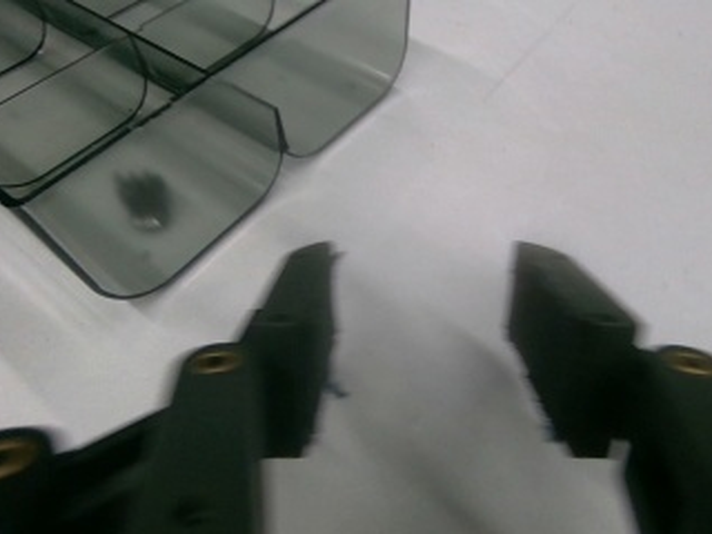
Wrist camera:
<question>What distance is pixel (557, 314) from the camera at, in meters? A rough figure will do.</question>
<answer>Approx. 0.07 m.</answer>
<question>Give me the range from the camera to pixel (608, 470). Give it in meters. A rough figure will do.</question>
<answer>Approx. 0.10 m.</answer>
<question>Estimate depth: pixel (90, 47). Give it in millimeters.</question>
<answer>Approx. 188 mm.</answer>
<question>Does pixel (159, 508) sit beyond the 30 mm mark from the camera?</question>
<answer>Yes.</answer>
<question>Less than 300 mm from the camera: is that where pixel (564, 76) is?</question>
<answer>Yes.</answer>
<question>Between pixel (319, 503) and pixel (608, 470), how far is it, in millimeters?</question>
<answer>Approx. 61 mm.</answer>
